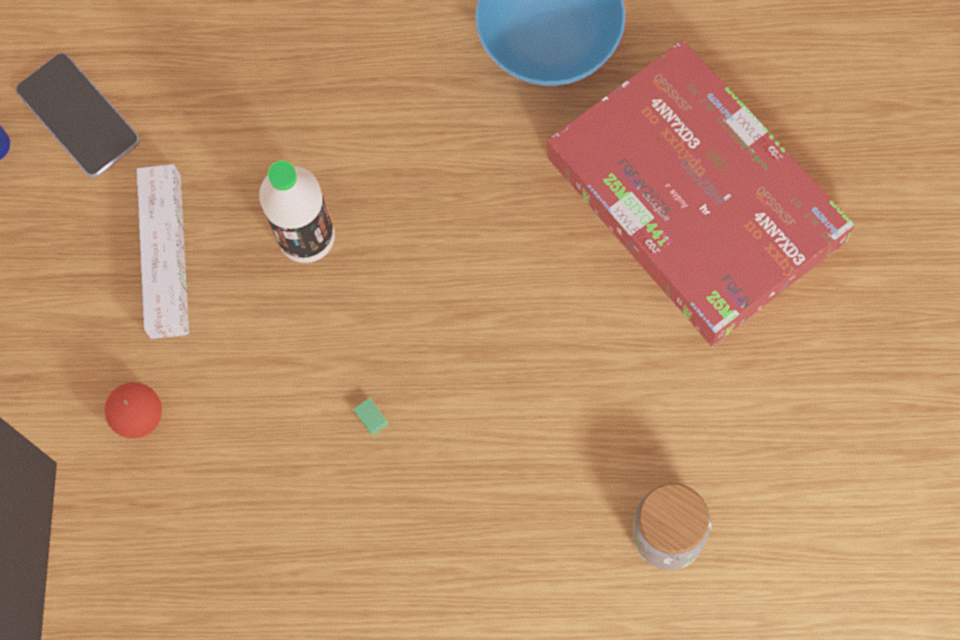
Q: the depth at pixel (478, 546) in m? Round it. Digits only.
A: 1.9
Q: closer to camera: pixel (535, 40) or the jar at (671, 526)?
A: jar at (671, 526)
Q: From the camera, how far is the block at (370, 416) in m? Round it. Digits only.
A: 1.9
